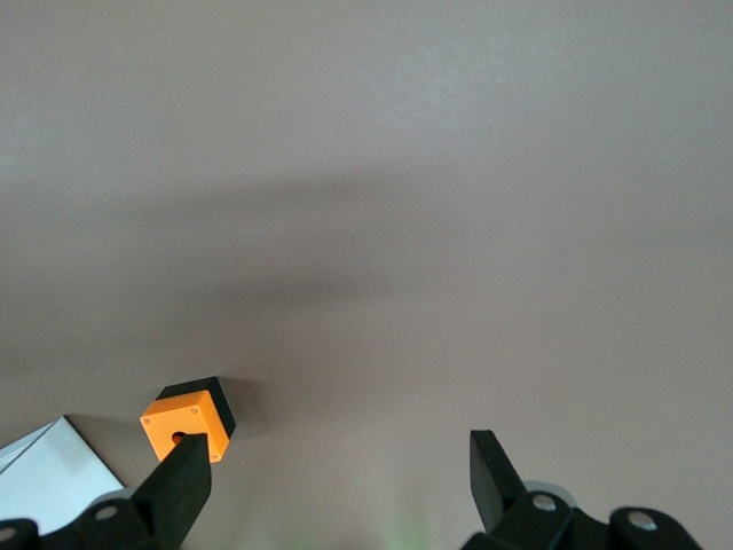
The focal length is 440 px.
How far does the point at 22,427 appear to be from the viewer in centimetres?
57.1

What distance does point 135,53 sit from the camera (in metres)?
0.435

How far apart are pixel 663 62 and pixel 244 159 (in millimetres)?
431

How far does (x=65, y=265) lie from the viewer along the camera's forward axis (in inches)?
19.83

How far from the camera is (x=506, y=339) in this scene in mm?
526

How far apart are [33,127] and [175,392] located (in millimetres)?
326

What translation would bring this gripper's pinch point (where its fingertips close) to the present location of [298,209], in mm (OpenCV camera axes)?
(-66, -133, 317)

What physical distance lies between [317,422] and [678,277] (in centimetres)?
46.1

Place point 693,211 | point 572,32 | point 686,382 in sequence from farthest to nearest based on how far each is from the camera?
1. point 686,382
2. point 693,211
3. point 572,32

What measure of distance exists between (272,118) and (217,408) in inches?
13.38

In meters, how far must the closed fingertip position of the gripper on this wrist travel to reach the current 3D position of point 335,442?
0.442

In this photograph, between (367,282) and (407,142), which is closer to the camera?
(407,142)

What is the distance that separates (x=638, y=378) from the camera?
54.1 centimetres

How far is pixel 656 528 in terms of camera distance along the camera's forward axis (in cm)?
9.1

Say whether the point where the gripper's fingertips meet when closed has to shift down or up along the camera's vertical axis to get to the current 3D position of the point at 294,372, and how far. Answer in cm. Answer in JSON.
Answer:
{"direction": "down", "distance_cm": 5.8}

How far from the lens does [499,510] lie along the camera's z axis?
0.383 ft

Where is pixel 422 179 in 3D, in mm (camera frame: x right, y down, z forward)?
(56, -103, 469)

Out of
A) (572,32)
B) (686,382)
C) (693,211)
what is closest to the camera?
(572,32)

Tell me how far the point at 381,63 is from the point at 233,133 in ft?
0.547

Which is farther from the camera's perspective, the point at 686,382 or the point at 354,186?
the point at 686,382

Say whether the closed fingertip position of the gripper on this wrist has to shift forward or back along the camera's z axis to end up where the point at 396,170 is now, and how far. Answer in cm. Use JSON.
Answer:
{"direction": "forward", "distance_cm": 30.3}

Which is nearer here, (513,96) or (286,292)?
(513,96)

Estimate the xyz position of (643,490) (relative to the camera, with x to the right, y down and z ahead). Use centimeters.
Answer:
(37.1, 29.0, 59.5)

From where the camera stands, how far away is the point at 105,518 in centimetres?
10.1

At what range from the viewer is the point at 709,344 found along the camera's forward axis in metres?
0.525

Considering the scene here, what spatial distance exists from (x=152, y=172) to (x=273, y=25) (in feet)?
0.643

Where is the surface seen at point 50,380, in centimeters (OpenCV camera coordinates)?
(-39.9, 13.1, 55.1)
